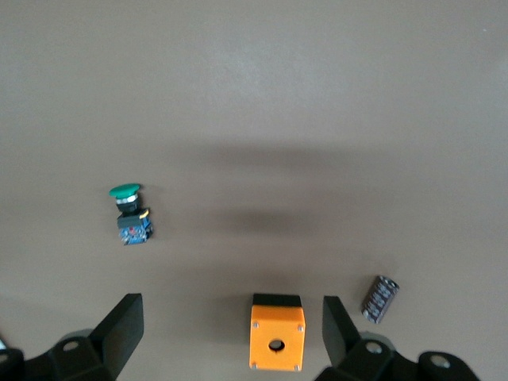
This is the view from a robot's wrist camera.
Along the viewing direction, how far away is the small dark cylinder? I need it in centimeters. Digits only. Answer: 43.4
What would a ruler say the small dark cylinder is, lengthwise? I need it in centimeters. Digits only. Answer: 6.7
